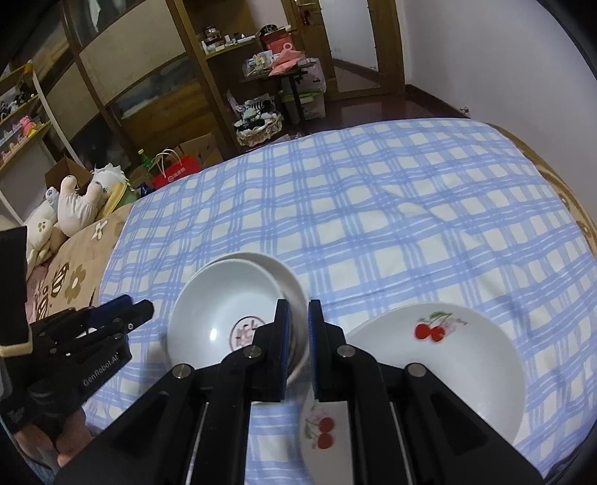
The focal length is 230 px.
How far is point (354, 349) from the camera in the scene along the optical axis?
78 millimetres

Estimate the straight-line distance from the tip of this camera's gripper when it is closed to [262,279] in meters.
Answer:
0.05

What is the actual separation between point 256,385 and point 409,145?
39.8 cm

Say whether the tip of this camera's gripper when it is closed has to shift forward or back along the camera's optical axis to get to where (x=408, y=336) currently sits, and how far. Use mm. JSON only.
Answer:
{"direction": "forward", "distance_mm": 38}

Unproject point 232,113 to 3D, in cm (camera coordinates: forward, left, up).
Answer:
(117.1, 39.4, 80.5)

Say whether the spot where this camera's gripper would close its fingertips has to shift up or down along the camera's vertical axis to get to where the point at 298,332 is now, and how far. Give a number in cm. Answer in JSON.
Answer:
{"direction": "down", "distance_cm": 2.1}

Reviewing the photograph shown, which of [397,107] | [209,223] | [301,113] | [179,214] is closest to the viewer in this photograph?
[209,223]

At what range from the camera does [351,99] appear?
168.6 centimetres

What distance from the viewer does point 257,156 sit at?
41.5cm

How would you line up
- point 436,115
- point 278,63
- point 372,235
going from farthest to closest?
1. point 436,115
2. point 278,63
3. point 372,235

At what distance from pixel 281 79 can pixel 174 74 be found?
2.293 ft

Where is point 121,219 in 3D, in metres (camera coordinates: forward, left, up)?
(0.452, 0.448, 0.072)

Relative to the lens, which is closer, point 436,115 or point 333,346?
point 333,346

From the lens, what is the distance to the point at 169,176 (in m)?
0.88

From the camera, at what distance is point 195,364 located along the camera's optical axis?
0.545 feet

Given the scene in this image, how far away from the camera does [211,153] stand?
3.564 ft

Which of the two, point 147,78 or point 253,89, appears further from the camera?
point 253,89

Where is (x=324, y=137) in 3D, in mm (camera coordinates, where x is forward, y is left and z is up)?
(400, -49, 210)

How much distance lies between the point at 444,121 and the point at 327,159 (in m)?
0.29

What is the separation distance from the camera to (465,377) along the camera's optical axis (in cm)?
13.3

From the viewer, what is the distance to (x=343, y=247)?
0.797ft

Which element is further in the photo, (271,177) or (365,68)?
(365,68)

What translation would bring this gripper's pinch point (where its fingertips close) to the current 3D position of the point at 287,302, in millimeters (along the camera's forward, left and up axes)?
(-10, 7, 7)

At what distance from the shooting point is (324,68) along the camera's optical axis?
1419 mm

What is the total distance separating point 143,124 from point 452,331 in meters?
1.68

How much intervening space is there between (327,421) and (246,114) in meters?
1.36

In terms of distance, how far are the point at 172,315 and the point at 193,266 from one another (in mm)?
132
